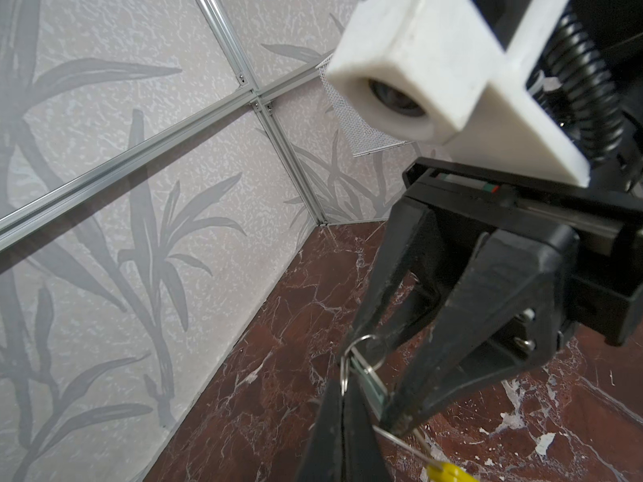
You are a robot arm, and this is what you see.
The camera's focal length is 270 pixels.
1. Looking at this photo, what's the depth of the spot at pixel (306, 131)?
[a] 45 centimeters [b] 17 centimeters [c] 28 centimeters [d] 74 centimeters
d
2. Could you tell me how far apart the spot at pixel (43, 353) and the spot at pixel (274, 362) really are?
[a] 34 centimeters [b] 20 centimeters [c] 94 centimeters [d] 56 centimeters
a
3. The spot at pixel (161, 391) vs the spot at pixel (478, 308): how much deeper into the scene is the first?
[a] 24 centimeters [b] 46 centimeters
b
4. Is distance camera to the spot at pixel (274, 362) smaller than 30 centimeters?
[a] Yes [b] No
b
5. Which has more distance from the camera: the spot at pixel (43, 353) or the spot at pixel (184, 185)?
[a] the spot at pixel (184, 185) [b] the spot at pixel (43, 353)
a
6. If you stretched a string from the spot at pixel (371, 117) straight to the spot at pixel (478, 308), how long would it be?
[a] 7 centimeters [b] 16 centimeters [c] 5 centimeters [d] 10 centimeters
a
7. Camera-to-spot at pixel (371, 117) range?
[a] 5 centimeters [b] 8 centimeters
b
